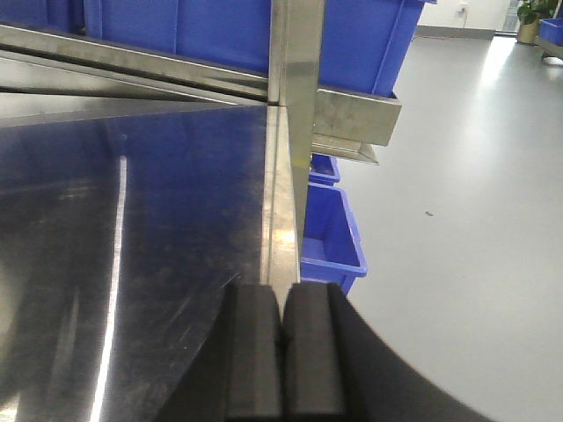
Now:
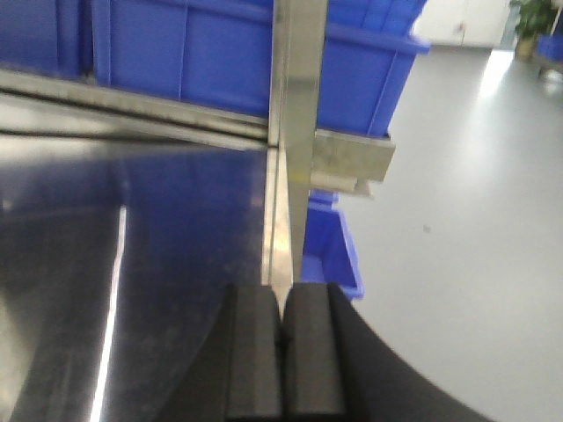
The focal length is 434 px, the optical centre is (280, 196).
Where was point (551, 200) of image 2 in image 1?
[554, 183]
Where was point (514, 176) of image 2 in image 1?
[516, 159]
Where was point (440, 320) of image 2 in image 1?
[443, 300]
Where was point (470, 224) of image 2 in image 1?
[472, 206]
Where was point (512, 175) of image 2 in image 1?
[515, 158]
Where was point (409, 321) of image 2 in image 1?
[412, 301]
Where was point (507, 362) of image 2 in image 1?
[511, 342]
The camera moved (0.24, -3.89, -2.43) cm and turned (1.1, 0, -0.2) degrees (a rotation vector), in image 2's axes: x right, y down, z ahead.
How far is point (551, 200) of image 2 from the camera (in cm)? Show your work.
Match in image 1: (554, 183)
Lens distortion: small
With the camera's turn undone = (554, 183) rotated by (-1.1, 0, 0.2) degrees = (554, 192)
Shift in y = 192 − 200 = -8 px, too small to triangulate
Estimated depth ≈ 228.7 cm
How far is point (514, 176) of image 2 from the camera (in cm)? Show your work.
Match in image 1: (516, 159)
Lens distortion: small
With the camera's turn undone = (516, 159) rotated by (-1.1, 0, 0.2) degrees = (516, 168)
Shift in y = 168 − 176 = -8 px, too small to triangulate
Estimated depth ≈ 247.7 cm
